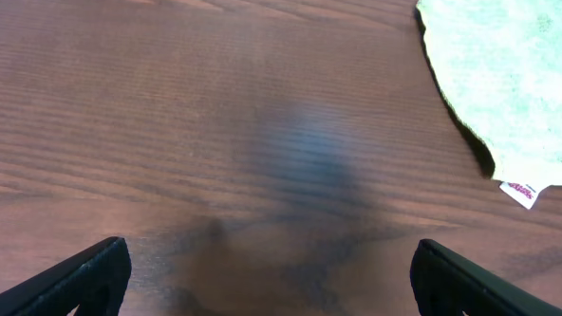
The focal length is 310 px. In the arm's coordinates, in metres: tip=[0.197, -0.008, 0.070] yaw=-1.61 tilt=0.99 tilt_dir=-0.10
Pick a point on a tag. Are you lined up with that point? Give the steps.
Tag: pixel (524, 193)
Where the gripper would land if lowered straight down: (250, 285)
Gap right in the image ≈ 0.186 m
Gap up in the image ≈ 0.060 m
Image right, in the arm's axes = (cos(yaw), sin(yaw)) = (cos(-1.61), sin(-1.61)) = (-0.039, -0.999)
Image up, in the arm's axes = (-sin(yaw), cos(yaw)) = (0.999, -0.039)
Move = gap right × image right + gap up × image up = 0.186 × (-0.039, -0.999) + 0.060 × (0.999, -0.039) = (0.053, -0.188) m
Goal = tip + move = (0.197, -0.008) + (0.053, -0.188) = (0.250, -0.196) m
Length of the move = √(0.053² + (-0.188)²) = 0.195 m
Lined up (within 0.02 m)? 0.195 ≥ 0.02, so no
